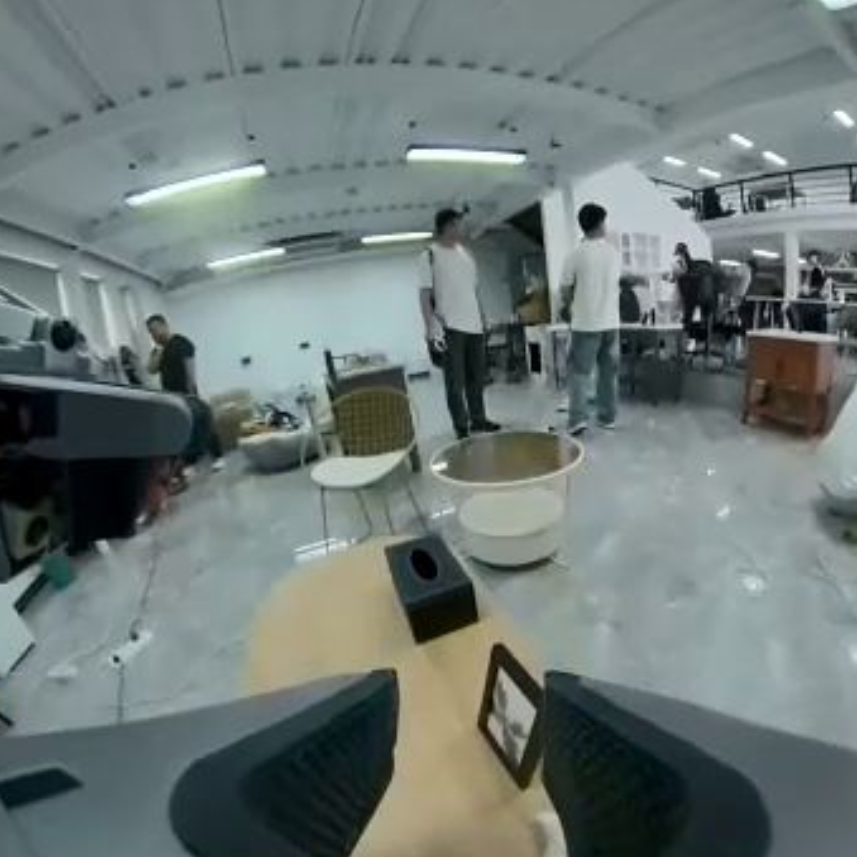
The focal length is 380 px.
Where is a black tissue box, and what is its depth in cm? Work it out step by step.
Position in the image: (453, 607)
Edge pixels: (401, 597), (464, 571)
Size in the image = √((464 - 401)² + (597 - 571)²) = 68 px
Real size ≈ 12.0 cm
Depth = focal length × real size / size in the image = 380 × 12.0 / 68 = 67.1 cm
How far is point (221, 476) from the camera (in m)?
3.109
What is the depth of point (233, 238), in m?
3.947
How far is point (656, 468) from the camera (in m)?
2.241
